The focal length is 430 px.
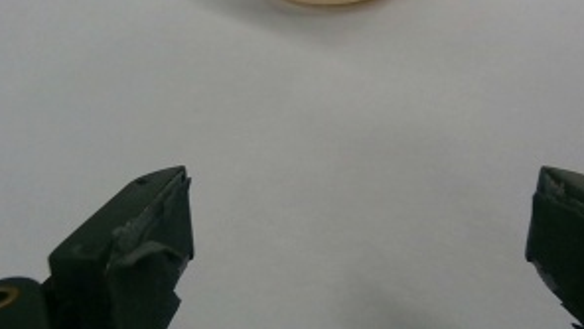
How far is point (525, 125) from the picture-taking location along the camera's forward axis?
0.184m

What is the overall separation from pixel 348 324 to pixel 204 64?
0.496 feet

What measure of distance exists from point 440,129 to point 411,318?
0.282 ft

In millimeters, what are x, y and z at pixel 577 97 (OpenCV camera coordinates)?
(132, -31, 191)

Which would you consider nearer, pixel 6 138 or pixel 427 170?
pixel 427 170

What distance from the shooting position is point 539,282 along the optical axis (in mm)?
143

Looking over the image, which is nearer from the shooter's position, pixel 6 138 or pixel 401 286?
pixel 401 286

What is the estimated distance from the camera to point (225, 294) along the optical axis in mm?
152

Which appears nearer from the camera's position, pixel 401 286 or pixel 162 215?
pixel 162 215

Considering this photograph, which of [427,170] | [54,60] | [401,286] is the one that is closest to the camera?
[401,286]

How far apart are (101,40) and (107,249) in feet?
0.703

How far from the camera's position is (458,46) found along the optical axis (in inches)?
8.59

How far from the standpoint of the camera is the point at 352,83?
0.688 feet

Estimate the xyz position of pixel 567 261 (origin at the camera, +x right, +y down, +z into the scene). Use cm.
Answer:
(5.3, 1.9, 7.9)

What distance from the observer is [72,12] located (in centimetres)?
26.8

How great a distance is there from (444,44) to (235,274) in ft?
0.515

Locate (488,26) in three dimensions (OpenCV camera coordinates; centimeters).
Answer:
(10.6, -7.4, 22.5)

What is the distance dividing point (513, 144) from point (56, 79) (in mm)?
227

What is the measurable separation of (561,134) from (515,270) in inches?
2.81

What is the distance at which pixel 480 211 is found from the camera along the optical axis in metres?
0.162

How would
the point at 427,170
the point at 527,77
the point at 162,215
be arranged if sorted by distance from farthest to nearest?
the point at 527,77, the point at 427,170, the point at 162,215

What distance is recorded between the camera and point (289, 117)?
0.200m

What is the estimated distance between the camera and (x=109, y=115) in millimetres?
211
